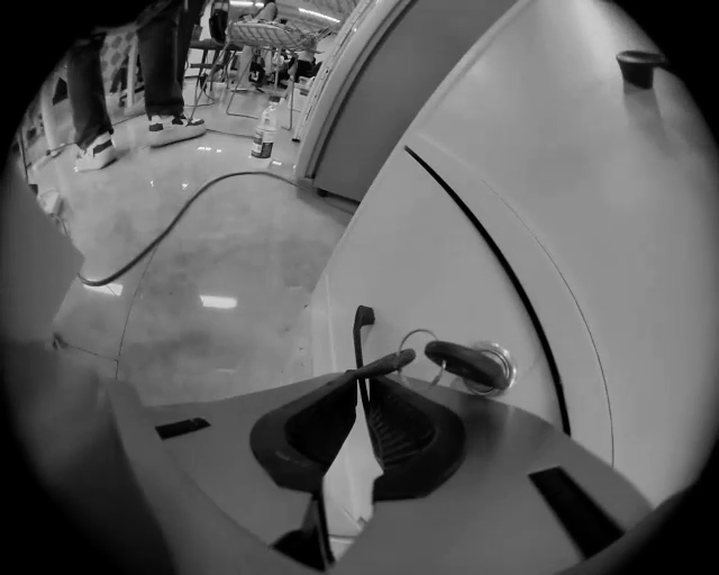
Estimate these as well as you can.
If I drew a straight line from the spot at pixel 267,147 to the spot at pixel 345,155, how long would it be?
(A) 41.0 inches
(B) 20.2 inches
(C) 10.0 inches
(C) 10.0 inches
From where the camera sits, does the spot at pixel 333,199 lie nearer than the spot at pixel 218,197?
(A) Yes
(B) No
(B) No
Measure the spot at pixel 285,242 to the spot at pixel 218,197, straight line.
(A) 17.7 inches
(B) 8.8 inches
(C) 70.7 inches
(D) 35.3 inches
(B) 8.8 inches
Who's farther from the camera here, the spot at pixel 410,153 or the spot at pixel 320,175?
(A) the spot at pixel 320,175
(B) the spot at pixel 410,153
(A) the spot at pixel 320,175
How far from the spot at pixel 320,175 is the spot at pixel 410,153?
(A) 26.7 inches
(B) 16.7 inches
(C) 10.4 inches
(B) 16.7 inches
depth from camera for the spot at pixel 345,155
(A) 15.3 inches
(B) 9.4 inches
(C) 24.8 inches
(A) 15.3 inches
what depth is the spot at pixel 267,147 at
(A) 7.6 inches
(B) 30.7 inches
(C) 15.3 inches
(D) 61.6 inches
(C) 15.3 inches
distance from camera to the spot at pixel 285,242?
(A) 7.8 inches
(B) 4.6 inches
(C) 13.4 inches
(C) 13.4 inches
